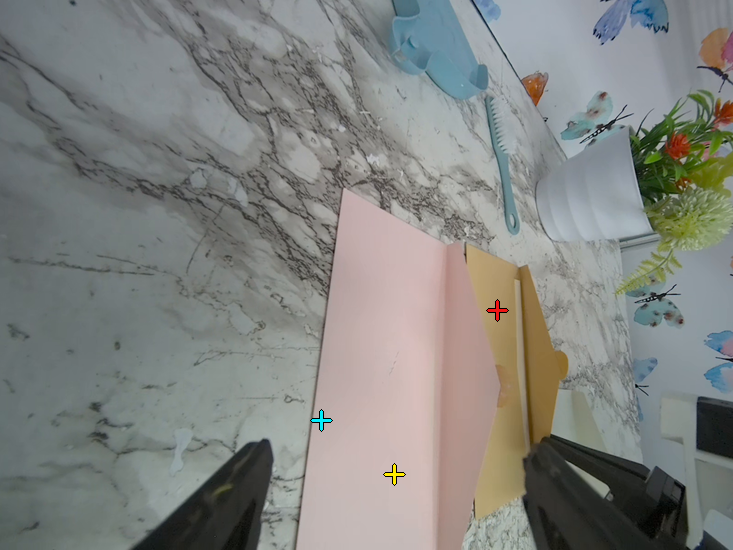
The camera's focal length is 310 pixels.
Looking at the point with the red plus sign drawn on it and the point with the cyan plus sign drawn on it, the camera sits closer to the point with the cyan plus sign drawn on it.
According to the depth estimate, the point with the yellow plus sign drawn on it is 195 millimetres from the camera.
